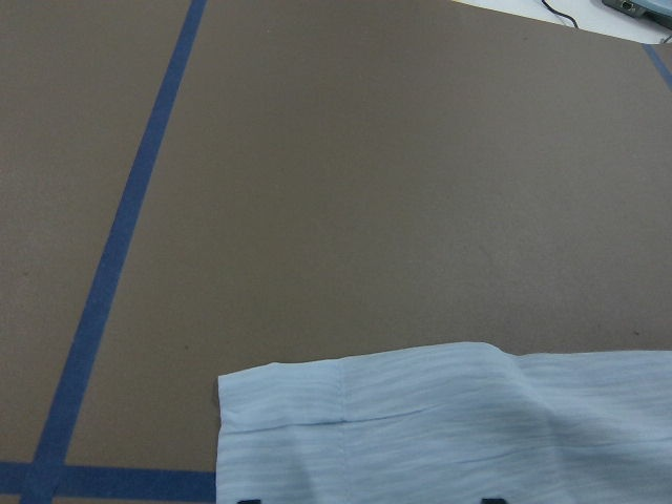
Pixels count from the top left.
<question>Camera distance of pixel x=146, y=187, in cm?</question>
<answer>24.2</answer>
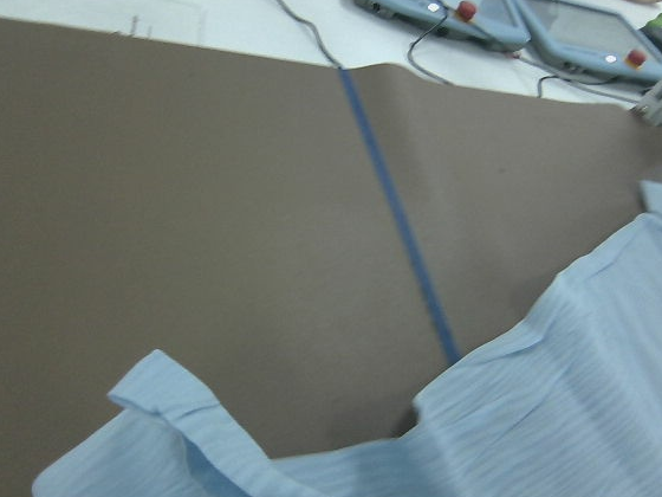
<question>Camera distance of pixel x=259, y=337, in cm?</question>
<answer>28.6</answer>
